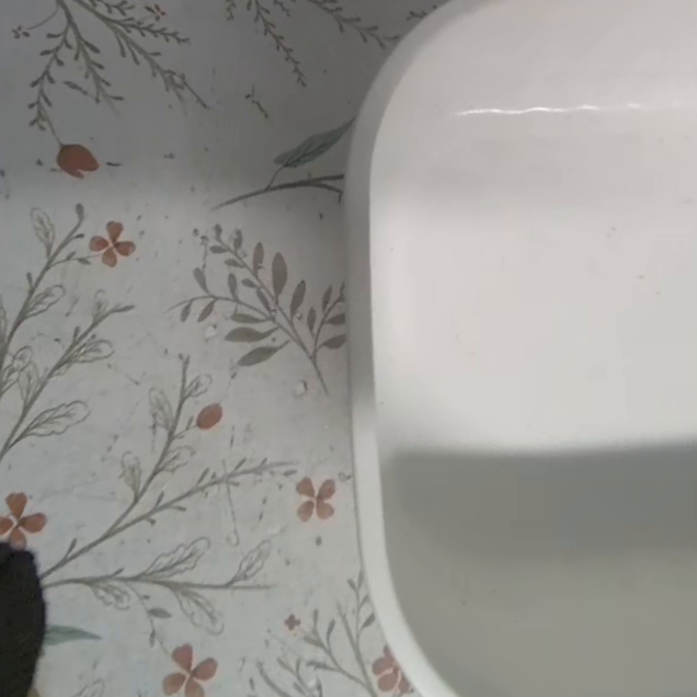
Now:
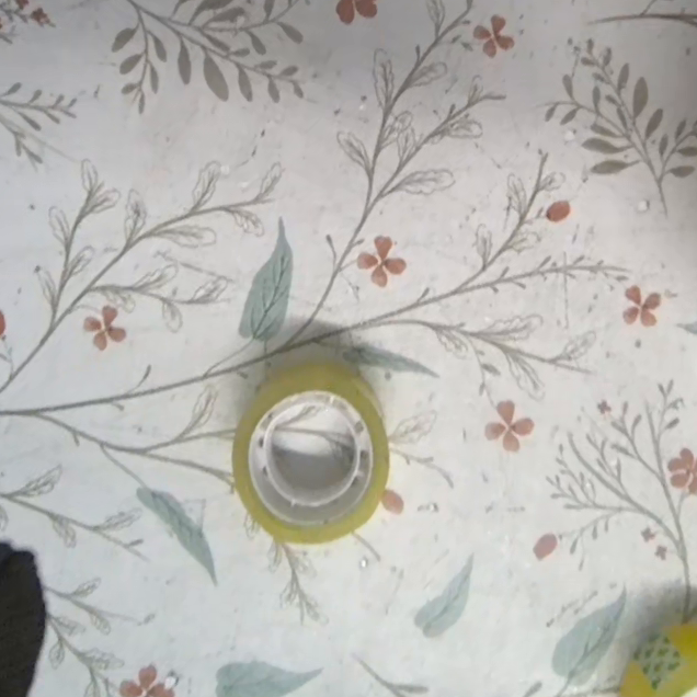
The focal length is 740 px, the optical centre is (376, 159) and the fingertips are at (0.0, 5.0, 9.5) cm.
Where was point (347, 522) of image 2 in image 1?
out of view
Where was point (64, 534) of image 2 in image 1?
out of view
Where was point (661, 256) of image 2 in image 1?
[328, 439]
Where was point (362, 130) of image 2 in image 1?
out of view
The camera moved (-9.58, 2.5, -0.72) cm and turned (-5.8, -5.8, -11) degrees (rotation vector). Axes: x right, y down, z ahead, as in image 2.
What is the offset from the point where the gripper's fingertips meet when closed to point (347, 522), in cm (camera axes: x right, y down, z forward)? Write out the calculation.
Match in image 1: out of view, so can't triangulate
Depth by eye ≈ 21.2 cm
Right of the camera ≈ -0.8 cm
Down from the camera ≈ 9.8 cm
From the fingertips = (right, down, depth) − fingertips = (-0.8, 9.8, 21.2) − (0.0, 5.0, 9.5) = (-0.8, 4.8, 11.7) cm
Between the fingers? no
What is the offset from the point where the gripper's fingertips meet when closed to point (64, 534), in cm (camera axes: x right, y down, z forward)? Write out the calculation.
Match in image 1: out of view, so can't triangulate
Depth by eye ≈ 22.7 cm
Right of the camera ≈ -9.6 cm
Down from the camera ≈ 10.8 cm
From the fingertips = (right, down, depth) − fingertips = (-9.6, 10.8, 22.7) − (0.0, 5.0, 9.5) = (-9.6, 5.8, 13.2) cm
Between the fingers? no
